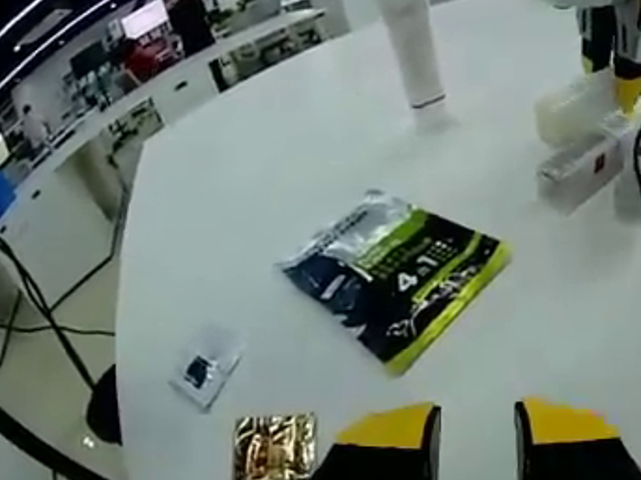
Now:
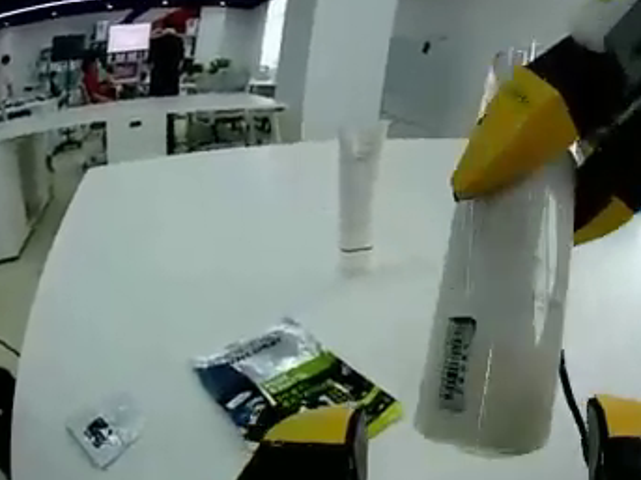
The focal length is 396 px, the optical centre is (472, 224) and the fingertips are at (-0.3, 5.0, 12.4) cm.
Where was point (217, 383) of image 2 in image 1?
[309, 276]
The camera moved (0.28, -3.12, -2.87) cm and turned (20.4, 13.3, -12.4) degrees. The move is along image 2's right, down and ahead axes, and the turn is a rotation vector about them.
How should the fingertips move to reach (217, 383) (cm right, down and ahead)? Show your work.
Match in image 1: (309, 276)
Lens distortion: too large to triangulate
Depth by eye ≈ 25.2 cm
Right of the camera ≈ -20.6 cm
Down from the camera ≈ 12.9 cm
From the fingertips = (right, down, depth) − fingertips = (-20.6, 12.9, 25.2) − (-0.3, 5.0, 12.4) = (-20.3, 7.9, 12.8) cm
Between the fingers? no
